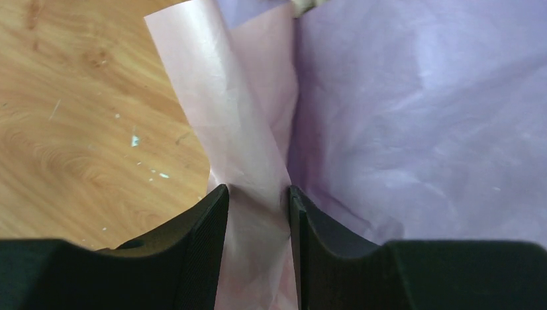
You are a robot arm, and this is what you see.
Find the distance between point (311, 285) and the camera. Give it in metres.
0.067 metres
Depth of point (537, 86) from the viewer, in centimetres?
17.9 centimetres
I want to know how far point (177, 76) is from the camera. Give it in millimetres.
126 millimetres
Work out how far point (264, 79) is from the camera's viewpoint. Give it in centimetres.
16.7 centimetres
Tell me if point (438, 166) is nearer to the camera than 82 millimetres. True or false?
false
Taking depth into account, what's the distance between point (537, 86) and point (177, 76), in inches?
8.5 inches
